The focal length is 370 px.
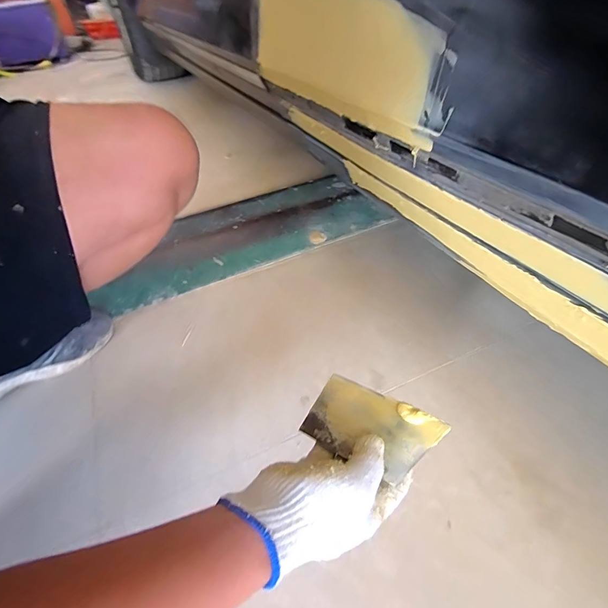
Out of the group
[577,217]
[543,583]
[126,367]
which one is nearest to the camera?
[577,217]

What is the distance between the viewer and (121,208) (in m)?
0.42

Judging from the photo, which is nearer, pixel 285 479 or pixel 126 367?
pixel 285 479

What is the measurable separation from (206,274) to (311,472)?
21.16 inches

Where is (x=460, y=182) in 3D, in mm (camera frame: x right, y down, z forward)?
(139, -108, 324)

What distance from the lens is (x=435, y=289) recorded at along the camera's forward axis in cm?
71.6

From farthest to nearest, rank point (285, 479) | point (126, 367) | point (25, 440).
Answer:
point (126, 367) → point (25, 440) → point (285, 479)

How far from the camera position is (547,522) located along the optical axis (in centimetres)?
43.2

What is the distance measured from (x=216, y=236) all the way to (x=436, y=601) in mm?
685

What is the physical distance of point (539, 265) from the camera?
0.30 m

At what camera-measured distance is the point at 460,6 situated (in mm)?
260

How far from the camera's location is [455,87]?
0.28 m

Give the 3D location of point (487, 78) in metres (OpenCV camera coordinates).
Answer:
(0.131, -0.161, 0.259)

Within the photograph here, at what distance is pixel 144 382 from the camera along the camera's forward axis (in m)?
0.65

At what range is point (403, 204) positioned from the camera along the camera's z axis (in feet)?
1.46

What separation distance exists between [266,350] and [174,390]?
0.16 meters

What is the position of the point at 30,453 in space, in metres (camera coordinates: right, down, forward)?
(-0.395, 0.217, 0.562)

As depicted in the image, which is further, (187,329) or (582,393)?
(187,329)

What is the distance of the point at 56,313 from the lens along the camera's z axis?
41.2 centimetres

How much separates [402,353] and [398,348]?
1.1 centimetres

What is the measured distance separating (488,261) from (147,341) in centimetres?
59.2

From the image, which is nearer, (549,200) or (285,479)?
(549,200)

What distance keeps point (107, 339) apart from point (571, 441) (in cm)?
74.3
